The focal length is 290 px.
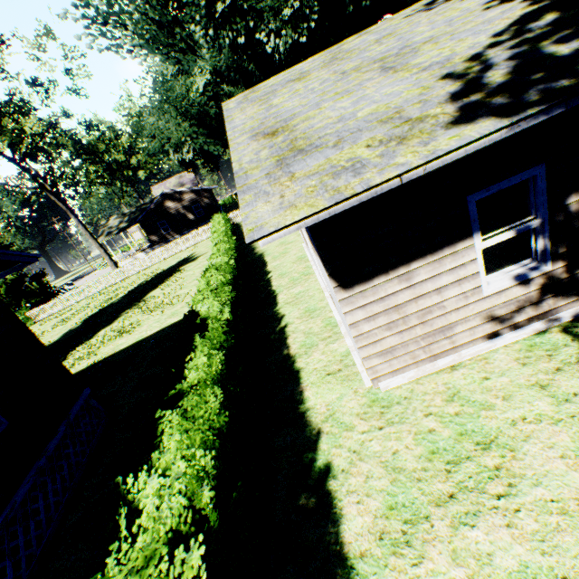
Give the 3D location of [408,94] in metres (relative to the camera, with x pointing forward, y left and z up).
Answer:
(3.46, -1.42, 2.33)

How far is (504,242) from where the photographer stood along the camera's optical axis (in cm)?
723

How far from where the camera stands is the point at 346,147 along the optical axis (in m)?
3.09

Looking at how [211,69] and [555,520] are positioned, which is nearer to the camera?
[555,520]

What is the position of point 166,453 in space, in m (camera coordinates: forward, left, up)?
(3.52, 1.50, -1.99)

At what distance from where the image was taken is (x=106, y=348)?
1345 centimetres

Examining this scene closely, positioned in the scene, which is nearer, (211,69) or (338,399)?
(338,399)

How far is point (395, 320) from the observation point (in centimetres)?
453

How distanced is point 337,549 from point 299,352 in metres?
3.94

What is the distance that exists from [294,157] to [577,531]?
15.6ft

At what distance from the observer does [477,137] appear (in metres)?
2.33

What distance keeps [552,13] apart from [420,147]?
3.11 metres

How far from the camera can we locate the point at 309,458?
4.54 meters

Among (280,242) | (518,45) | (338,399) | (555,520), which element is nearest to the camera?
(555,520)

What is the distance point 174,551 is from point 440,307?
4420mm

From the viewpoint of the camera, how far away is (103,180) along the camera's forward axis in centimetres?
5312

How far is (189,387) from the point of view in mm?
4535

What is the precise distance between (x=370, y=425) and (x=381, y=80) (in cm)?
518

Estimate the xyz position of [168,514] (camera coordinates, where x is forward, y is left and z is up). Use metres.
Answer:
(2.73, 1.14, -2.12)

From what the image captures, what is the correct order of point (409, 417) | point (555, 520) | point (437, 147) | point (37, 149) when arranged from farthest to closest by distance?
point (37, 149), point (409, 417), point (555, 520), point (437, 147)

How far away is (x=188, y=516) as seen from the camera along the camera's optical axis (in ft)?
9.52

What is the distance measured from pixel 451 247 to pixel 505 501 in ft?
10.1

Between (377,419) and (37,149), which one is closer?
(377,419)
